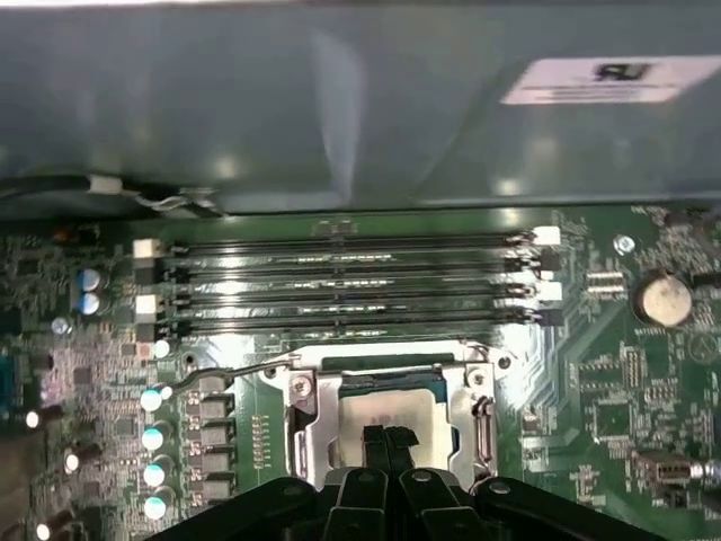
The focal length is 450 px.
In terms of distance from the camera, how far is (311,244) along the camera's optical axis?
7.01 inches

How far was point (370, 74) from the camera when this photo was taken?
7.0 cm

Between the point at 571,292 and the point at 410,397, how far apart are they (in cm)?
7.9

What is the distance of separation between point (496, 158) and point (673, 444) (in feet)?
0.503

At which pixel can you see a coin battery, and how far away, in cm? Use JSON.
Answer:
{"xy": [661, 299], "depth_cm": 17.7}

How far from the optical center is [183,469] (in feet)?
0.580

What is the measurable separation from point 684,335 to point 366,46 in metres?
0.190

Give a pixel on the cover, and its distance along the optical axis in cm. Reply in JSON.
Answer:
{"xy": [325, 419], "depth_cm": 17.0}

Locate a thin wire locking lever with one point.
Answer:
[225, 371]

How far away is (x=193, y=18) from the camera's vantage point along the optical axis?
5.8 centimetres

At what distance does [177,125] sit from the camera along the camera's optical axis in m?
0.095

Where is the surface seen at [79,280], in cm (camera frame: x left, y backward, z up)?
(10.6, -16.9, -0.2)

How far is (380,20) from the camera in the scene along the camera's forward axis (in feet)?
0.184

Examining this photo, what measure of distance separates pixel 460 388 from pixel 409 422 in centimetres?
2.4

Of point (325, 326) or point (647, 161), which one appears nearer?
point (647, 161)

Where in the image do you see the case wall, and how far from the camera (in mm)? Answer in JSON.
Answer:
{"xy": [338, 113], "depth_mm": 87}

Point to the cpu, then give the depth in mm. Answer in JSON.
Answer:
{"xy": [389, 395], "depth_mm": 172}

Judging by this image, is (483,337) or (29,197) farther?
(483,337)

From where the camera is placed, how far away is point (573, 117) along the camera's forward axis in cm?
8.8

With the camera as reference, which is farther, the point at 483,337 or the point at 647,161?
the point at 483,337

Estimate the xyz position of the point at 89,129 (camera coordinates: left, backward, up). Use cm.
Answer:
(5.8, -9.6, 3.2)

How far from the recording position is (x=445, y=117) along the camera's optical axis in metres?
0.086
